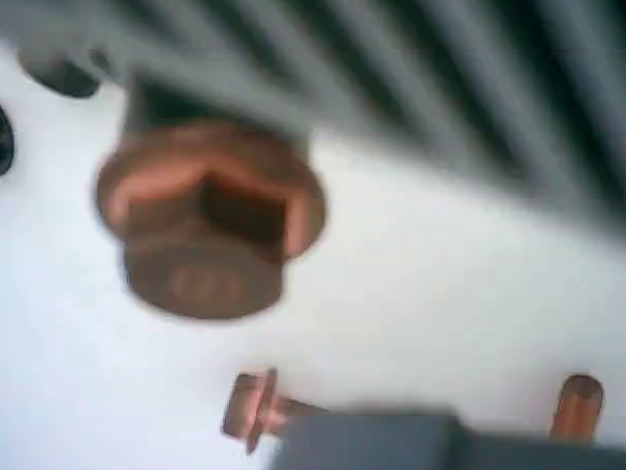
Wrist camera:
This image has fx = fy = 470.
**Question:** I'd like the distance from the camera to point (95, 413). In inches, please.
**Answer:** 7.5 inches, roughly.

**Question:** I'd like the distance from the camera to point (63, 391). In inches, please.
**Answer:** 7.6 inches, roughly.

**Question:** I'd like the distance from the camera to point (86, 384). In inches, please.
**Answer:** 7.7 inches, roughly.

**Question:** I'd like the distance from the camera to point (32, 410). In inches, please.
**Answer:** 7.4 inches, roughly.

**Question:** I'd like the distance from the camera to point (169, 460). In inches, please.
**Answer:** 7.4 inches, roughly.

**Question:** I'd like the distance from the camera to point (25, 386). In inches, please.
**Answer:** 7.6 inches, roughly.

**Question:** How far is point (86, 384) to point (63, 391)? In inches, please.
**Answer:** Looks like 0.4 inches.

